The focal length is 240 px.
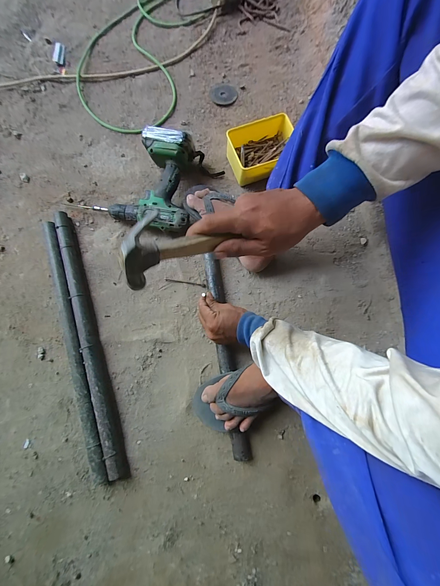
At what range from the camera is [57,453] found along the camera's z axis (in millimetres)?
491

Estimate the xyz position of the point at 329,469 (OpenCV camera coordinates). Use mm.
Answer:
(131, 211, 285)

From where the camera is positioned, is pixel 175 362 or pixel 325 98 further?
pixel 175 362

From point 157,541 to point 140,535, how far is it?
3.6cm

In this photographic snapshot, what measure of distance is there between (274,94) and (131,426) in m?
0.917

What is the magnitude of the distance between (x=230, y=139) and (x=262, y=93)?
22.8cm

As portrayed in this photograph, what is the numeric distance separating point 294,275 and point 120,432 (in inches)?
20.19

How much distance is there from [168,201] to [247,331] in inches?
14.14

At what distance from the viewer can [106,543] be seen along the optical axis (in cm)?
45.8

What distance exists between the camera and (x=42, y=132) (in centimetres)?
65.6

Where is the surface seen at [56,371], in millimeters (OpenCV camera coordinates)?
(-364, 174, 531)

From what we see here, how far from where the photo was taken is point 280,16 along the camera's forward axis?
717 mm

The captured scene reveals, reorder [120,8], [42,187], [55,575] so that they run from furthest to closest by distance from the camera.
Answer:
[120,8] > [42,187] > [55,575]

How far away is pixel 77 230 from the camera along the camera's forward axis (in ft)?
1.972

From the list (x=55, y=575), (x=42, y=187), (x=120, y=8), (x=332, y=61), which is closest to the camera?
(x=332, y=61)

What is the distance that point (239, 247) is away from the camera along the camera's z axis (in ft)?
0.957

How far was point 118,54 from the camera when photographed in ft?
2.303

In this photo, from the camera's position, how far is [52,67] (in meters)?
0.691

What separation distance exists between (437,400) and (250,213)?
0.744ft

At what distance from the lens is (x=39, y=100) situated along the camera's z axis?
67.1 centimetres

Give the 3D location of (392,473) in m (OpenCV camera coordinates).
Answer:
(0.155, 0.163, 0.215)

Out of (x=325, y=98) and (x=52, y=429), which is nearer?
(x=325, y=98)

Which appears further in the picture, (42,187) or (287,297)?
(42,187)
